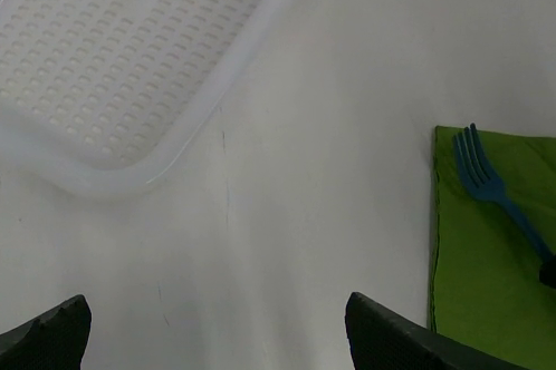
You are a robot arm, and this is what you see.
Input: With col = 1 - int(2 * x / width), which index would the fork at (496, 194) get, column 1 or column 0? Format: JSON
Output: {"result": "column 0"}
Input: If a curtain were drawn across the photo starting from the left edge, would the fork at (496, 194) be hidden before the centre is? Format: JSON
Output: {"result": "no"}
